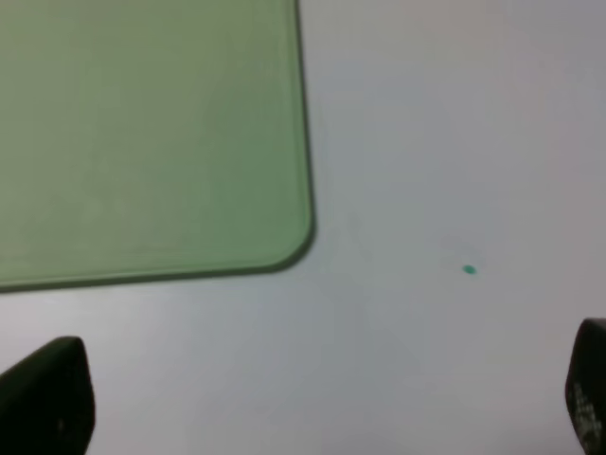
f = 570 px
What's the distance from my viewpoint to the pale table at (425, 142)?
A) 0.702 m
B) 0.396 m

B) 0.396 m

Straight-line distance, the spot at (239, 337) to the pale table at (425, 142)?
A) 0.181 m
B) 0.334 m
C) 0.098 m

A) 0.181 m

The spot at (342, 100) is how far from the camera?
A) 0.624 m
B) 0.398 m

B) 0.398 m

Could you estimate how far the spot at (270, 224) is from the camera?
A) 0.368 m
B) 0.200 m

A) 0.368 m

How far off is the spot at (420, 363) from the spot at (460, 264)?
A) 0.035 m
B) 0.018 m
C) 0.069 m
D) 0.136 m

C) 0.069 m

